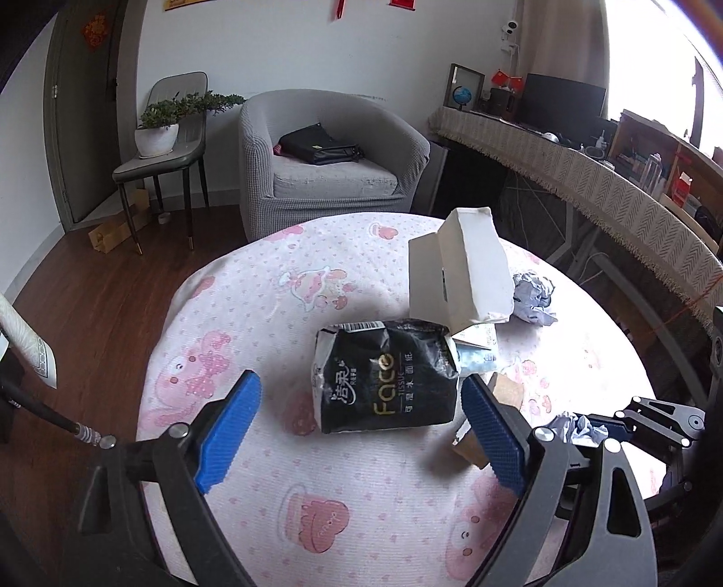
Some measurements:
Q1. Need depth of the surface at (414, 103) from the camera. Give it in metres. Format: JSON
A1. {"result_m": 1.276}

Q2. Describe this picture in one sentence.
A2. A gripper with blue finger pads reaches over a table with a pink-patterned cloth holding a black tissue pack, boxes and crumpled paper, with a grey armchair and a potted plant on a chair behind.

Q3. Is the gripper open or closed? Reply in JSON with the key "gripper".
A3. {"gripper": "open"}

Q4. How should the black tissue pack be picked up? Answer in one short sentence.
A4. Grip it gently by its sides so the soft wrapper isn't crushed or torn.

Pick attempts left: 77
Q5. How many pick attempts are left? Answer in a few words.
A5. 77 pick attempts

